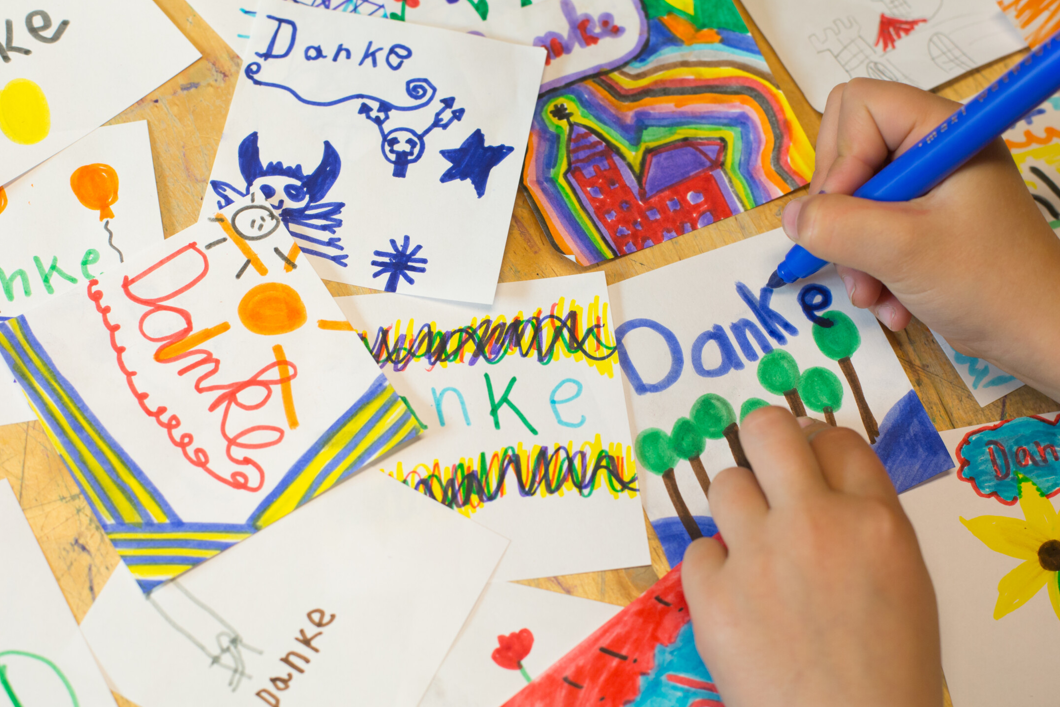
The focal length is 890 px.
Depth to the white paper card located at (290, 598), please. I need it in millimetres. A rough figure will do. Don't use digits.
Answer: three hundred eight millimetres
